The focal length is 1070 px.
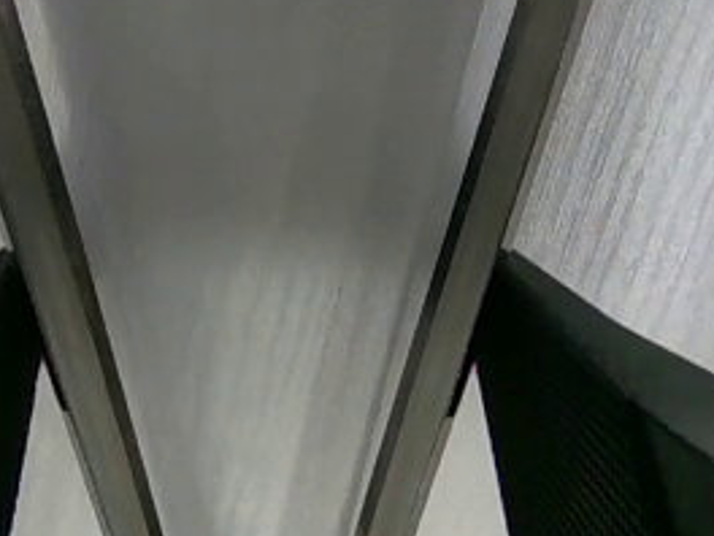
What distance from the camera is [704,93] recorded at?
5.58 inches

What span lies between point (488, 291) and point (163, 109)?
0.05m

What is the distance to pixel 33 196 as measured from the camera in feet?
0.47

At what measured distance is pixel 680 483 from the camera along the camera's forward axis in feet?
0.27

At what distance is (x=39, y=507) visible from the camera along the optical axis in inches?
6.79

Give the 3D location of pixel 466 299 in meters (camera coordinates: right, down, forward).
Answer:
(0.015, 0.004, 0.156)

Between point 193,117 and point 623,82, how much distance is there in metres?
0.06

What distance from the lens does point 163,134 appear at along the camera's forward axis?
0.461 ft

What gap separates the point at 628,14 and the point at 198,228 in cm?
6.4

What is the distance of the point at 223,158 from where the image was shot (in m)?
0.14

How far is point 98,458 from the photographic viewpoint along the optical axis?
6.44 inches

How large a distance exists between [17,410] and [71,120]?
0.04 meters

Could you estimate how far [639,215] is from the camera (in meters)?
0.15

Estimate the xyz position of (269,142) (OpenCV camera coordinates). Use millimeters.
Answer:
(-12, -17, 142)

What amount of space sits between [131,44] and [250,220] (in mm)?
30

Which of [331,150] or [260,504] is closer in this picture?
[331,150]

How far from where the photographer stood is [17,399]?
13.1 centimetres

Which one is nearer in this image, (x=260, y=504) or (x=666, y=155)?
(x=666, y=155)

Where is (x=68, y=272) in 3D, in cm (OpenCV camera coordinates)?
(-4.1, 0.0, 14.9)
